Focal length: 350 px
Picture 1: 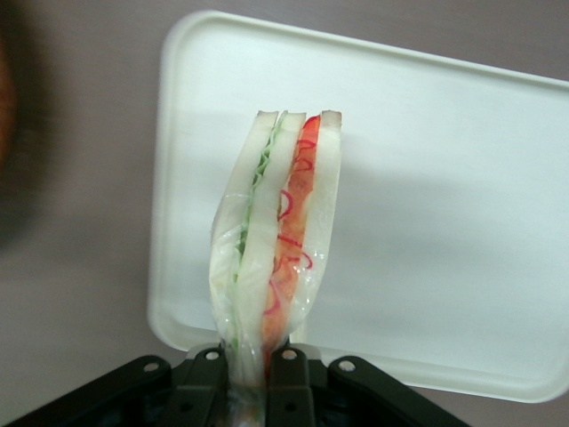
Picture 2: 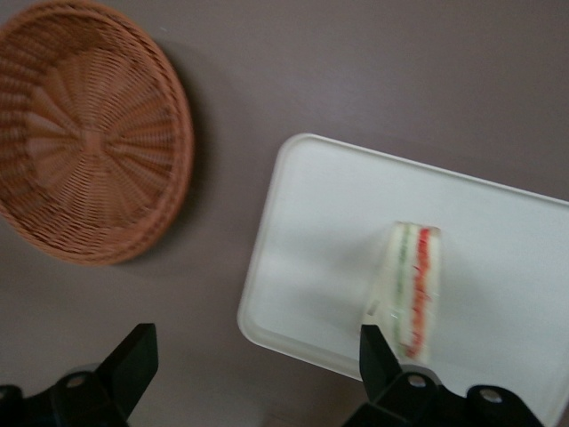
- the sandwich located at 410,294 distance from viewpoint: 39.6 cm
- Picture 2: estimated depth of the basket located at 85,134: 43.2 cm
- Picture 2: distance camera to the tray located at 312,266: 41.4 cm
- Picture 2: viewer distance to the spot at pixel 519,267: 36.9 cm
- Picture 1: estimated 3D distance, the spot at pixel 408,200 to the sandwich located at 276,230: 17.3 cm
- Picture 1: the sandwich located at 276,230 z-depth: 12.5 cm
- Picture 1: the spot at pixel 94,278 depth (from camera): 29.4 cm
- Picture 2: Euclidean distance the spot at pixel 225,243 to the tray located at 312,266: 11.2 cm
